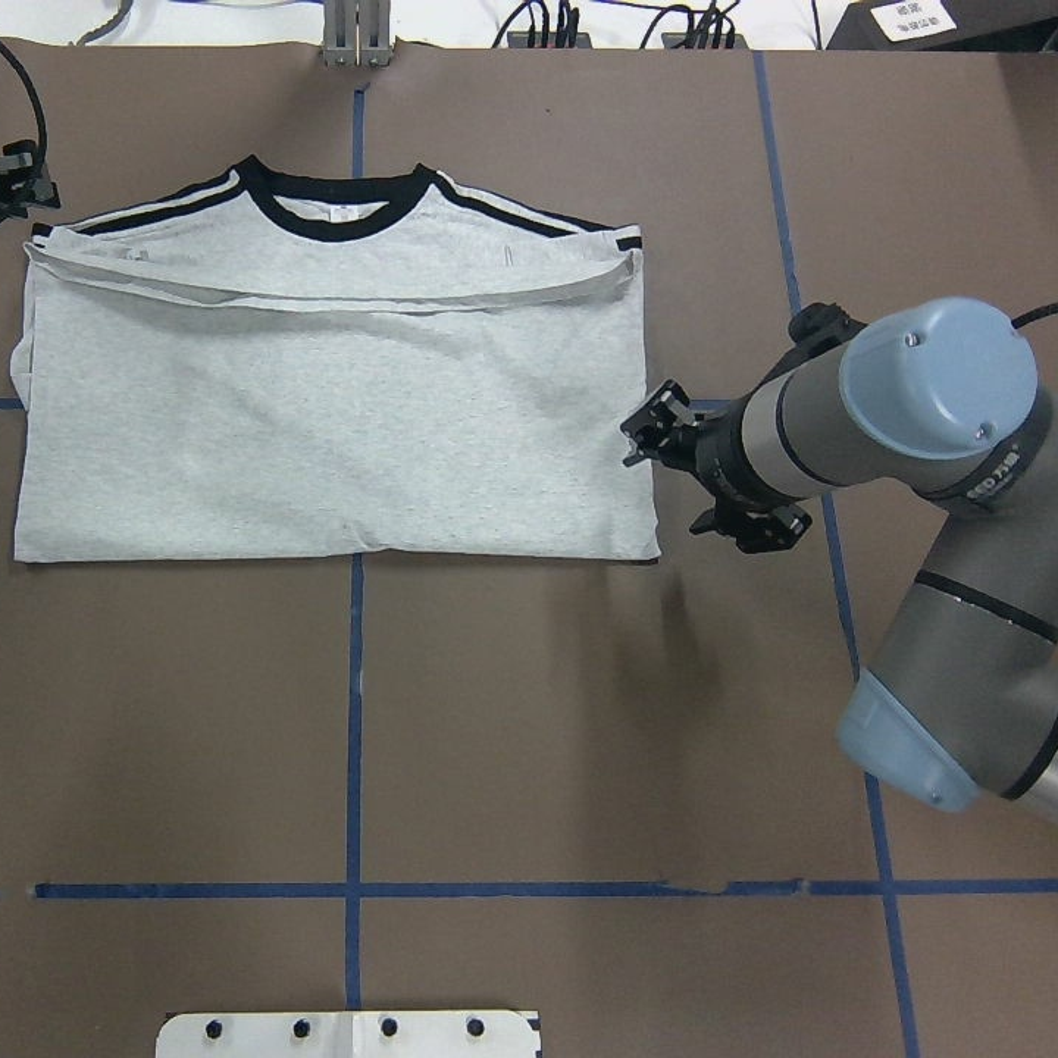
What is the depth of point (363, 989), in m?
0.732
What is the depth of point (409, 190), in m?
0.974
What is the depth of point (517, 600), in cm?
83.6
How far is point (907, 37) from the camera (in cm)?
108.7
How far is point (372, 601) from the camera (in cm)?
83.3
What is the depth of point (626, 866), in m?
0.765
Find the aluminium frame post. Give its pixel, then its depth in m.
(357, 33), 0.991 m
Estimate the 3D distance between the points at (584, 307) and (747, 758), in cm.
41.2
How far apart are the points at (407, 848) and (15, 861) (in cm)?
29.1
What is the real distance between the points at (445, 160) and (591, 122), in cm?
15.6
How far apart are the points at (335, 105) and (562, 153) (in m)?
0.228
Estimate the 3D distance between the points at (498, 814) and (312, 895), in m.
0.151
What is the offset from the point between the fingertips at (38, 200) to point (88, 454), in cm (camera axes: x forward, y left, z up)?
4.7, -2.6, -19.9
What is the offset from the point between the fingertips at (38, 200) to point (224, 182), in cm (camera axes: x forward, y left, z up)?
15.8, -12.3, 6.7
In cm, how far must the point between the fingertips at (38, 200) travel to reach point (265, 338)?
21.6
